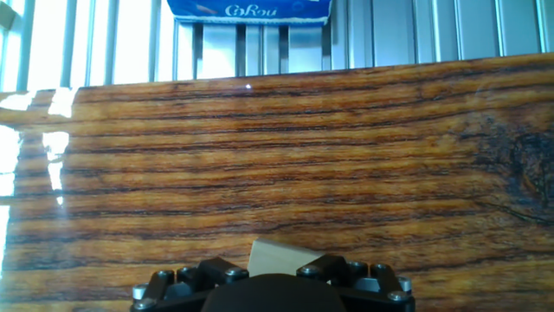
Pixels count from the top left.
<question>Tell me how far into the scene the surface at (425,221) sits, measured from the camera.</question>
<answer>Approximately 34.1cm.</answer>
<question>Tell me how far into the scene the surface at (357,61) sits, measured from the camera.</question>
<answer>Approximately 36.5cm.</answer>
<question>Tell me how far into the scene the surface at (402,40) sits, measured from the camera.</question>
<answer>Approximately 36.8cm.</answer>
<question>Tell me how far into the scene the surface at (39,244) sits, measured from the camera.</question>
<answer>Approximately 33.9cm.</answer>
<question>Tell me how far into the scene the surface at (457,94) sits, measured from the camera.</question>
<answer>Approximately 35.7cm.</answer>
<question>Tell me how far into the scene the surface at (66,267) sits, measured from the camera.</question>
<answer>Approximately 33.7cm.</answer>
